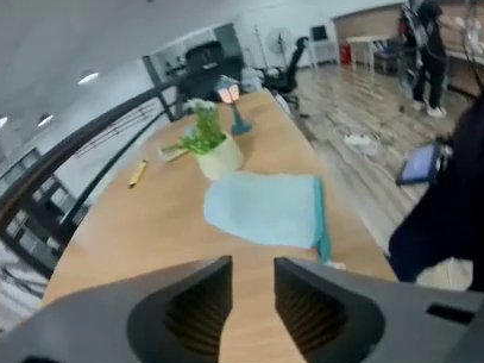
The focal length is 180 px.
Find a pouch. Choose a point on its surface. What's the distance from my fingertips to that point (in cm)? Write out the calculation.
Where the fingertips would meet: at (270, 252), depth ~ 11.0 cm
Pouch: at (266, 210), depth ~ 25.8 cm
Forward = object depth - fingertip depth = 25.8 - 11.0 = 14.8 cm
Right of the fingertips ~ 0.6 cm
Down from the fingertips ~ 0.6 cm
Straight-line distance = sqrt(forward**2 + right**2 + down**2) = sqrt(14.8**2 + 0.6**2 + 0.6**2) = 14.8 cm
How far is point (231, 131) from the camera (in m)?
0.620
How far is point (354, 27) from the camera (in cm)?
349.8
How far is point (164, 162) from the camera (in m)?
0.622
